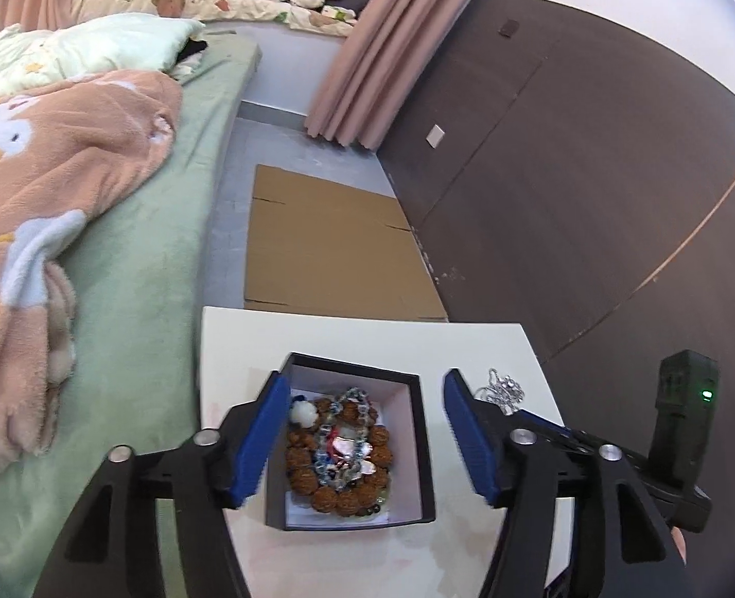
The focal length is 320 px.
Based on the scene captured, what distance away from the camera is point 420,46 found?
114.2 cm

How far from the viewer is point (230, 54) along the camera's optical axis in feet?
2.366

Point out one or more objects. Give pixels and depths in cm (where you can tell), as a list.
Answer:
- green-sheeted bed (158, 285): 24.6 cm
- white bench (467, 347): 38.4 cm
- brown carved-seed bead bracelet (312, 476)

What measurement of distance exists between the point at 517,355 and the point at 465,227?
0.759m

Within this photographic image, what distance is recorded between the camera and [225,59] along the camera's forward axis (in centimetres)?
66.9

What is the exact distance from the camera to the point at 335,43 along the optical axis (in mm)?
1162

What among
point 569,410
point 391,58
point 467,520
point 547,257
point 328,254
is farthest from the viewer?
point 391,58

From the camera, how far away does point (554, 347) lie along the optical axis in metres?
0.739

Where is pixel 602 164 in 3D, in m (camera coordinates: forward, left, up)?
(0.617, -0.632, 0.359)

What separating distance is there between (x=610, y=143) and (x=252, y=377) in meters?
0.954

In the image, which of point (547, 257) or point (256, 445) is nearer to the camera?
point (256, 445)

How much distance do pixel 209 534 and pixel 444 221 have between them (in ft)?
4.053

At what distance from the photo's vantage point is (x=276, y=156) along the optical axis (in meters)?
1.283

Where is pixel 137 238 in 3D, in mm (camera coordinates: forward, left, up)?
(259, 237, 62)

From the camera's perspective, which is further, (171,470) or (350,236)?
(350,236)

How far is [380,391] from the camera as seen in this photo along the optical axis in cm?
25.2

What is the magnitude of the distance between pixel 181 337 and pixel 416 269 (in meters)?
1.049

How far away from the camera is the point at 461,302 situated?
3.513 feet
